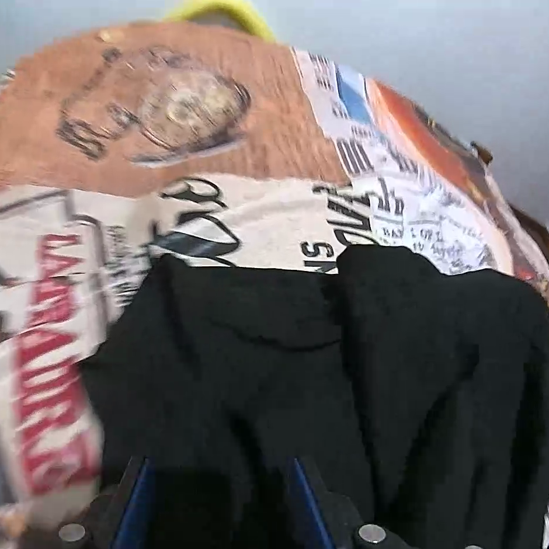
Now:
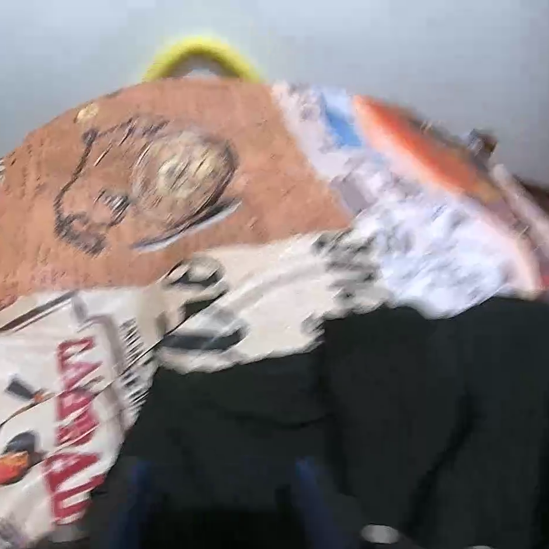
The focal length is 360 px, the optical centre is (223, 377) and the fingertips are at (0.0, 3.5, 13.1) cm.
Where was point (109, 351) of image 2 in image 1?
[94, 249]
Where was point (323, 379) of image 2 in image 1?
[328, 309]
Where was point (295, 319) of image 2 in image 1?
[291, 242]
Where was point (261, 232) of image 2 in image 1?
[261, 169]
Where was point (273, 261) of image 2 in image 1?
[273, 192]
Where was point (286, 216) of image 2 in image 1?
[287, 161]
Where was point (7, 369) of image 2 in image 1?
out of view
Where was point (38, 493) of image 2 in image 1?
[3, 369]
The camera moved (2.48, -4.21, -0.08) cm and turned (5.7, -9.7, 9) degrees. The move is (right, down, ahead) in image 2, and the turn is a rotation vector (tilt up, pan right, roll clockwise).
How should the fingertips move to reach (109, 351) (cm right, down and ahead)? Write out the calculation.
Same point in image 1: (94, 249)
Lens distortion: too large to triangulate
Depth ≈ 31.0 cm
Right of the camera ≈ -10.2 cm
Down from the camera ≈ -2.3 cm
Offset = (right, down, depth) - fingertips = (-10.2, -2.3, 31.0) - (0.0, 3.5, 13.1) = (-10.2, -5.8, 17.9) cm
Between the fingers? no
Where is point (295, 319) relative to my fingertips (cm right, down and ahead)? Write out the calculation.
Same point in image 1: (291, 242)
Lens distortion: too large to triangulate
Depth ≈ 23.8 cm
Right of the camera ≈ 4.9 cm
Down from the camera ≈ -3.9 cm
Offset = (right, down, depth) - fingertips = (4.9, -3.9, 23.8) - (0.0, 3.5, 13.1) = (4.9, -7.4, 10.7) cm
Between the fingers? no
